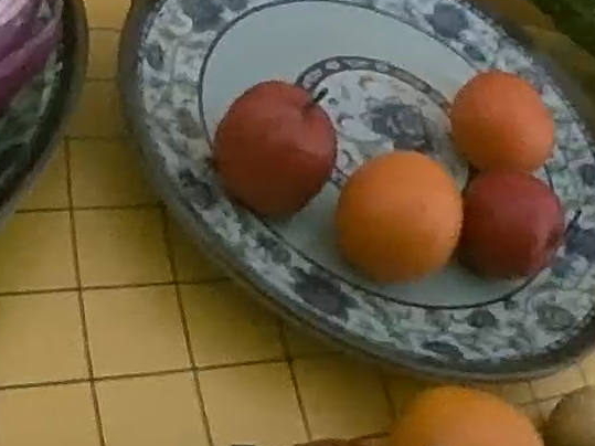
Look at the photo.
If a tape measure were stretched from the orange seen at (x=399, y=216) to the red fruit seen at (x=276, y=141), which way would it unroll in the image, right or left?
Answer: left
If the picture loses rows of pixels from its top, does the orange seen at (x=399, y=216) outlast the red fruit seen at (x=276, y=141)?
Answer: yes
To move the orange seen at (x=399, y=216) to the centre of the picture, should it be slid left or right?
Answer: left
